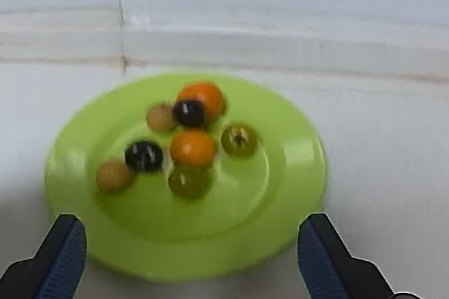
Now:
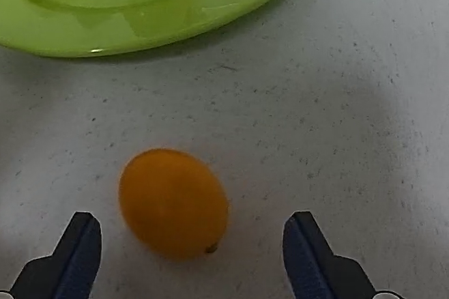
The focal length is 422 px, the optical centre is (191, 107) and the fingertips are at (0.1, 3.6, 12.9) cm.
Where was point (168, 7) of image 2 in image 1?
[210, 245]
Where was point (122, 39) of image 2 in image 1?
[173, 269]
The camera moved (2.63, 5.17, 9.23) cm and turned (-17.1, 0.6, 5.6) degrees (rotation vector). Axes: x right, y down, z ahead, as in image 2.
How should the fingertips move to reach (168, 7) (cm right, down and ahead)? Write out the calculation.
In image 1: (210, 245)
Lens distortion: too large to triangulate
Estimated depth: about 18.8 cm
Right of the camera = (x - centre x) * depth / focal length = (168 - 191) * 18.8 / 422 = -1.0 cm
Down from the camera = (y - centre y) * depth / focal length = (7 - 107) * 18.8 / 422 = -4.5 cm
From the fingertips = (right, down, depth) - fingertips = (-1.0, -4.5, 18.8) - (0.1, 3.6, 12.9) = (-1.1, -8.1, 5.9) cm
Between the fingers? no
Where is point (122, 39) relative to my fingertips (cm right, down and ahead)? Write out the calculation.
In image 1: (173, 269)
Lens distortion: too large to triangulate
Estimated depth: about 17.1 cm
Right of the camera = (x - centre x) * depth / focal length = (122 - 191) * 17.1 / 422 = -2.8 cm
Down from the camera = (y - centre y) * depth / focal length = (39 - 107) * 17.1 / 422 = -2.8 cm
From the fingertips = (right, down, depth) - fingertips = (-2.8, -2.8, 17.1) - (0.1, 3.6, 12.9) = (-2.9, -6.4, 4.2) cm
Between the fingers? no
